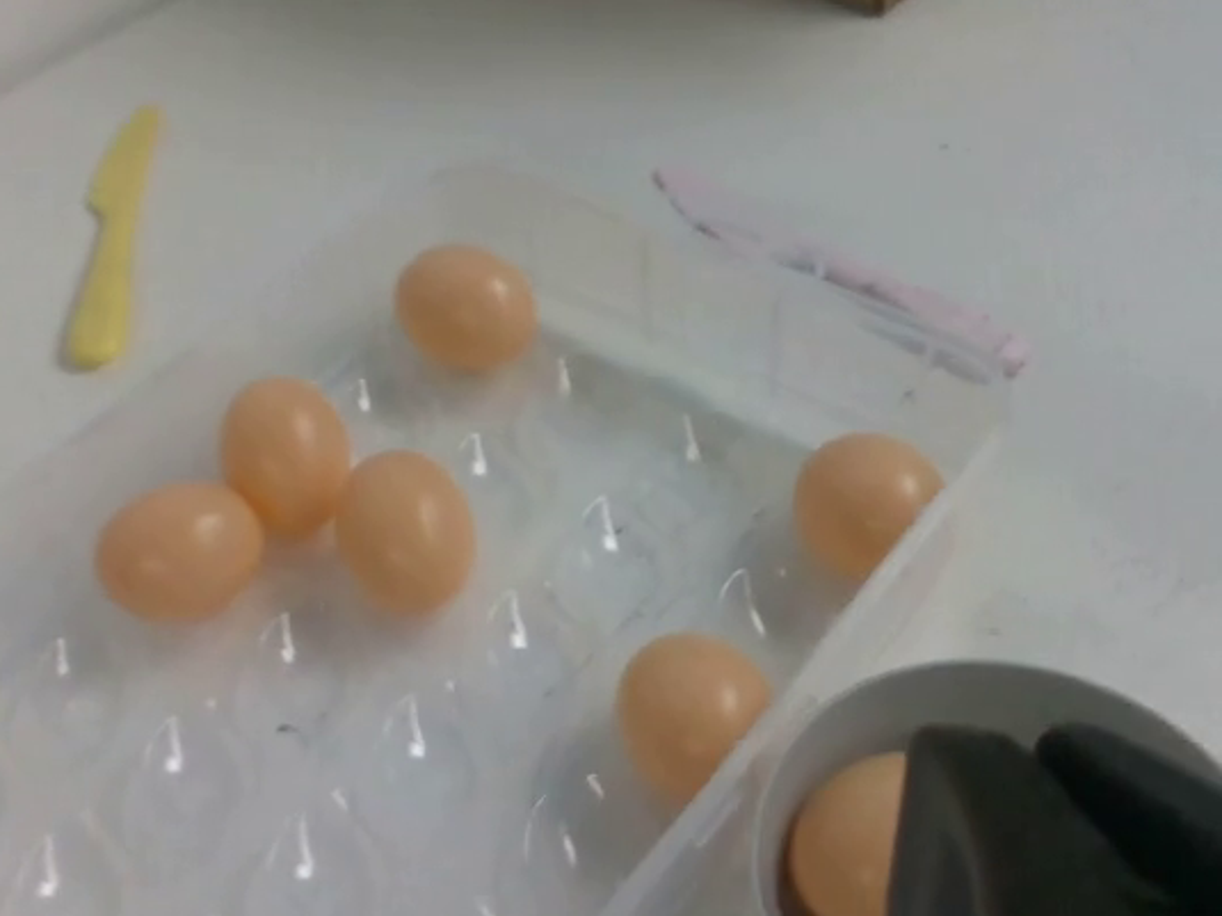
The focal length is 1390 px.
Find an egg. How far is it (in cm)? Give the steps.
Position in the image: (179, 553)
Endpoints: (97, 553), (259, 553)
Size in the image = 259 - 97 = 162 px
Real size ≈ 4.9 cm
Depth = focal length · real size / size in the image = 1390 · 4.9 / 162 = 42.0 cm
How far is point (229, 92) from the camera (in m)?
0.71
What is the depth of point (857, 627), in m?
0.40
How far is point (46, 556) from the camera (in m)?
0.48
